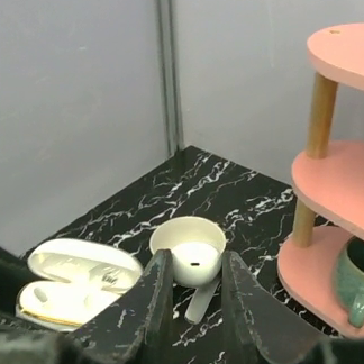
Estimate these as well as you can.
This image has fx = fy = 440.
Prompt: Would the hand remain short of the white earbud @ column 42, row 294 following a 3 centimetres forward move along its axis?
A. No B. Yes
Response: A.

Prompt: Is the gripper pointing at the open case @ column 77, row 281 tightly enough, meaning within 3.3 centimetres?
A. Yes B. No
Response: B.

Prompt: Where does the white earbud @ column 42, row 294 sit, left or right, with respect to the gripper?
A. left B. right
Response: A.

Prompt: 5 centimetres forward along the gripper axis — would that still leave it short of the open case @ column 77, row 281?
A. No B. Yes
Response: A.

